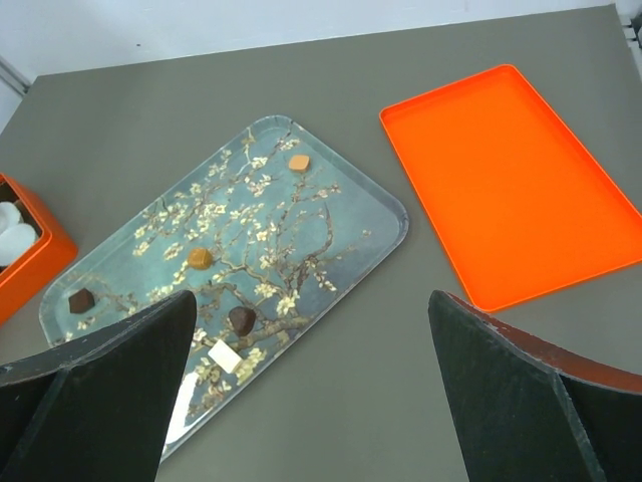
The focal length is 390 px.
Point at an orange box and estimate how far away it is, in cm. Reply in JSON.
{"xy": [54, 250], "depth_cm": 55.4}
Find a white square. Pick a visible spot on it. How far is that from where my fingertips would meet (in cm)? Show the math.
Where the fingertips would meet: pixel (311, 297), depth ≈ 14.9 cm
White square: pixel (222, 353), depth ≈ 44.0 cm
Forward = object depth - fingertip depth = 44.0 - 14.9 = 29.1 cm
Right of the fingertips ≈ -10.7 cm
Down from the fingertips ≈ 10.3 cm
Straight-line distance = √(forward² + right² + down²) = √(29.1² + (-10.7)² + 10.3²) = 32.7 cm
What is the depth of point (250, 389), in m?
0.433
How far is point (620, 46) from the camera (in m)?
0.537
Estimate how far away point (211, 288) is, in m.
0.498
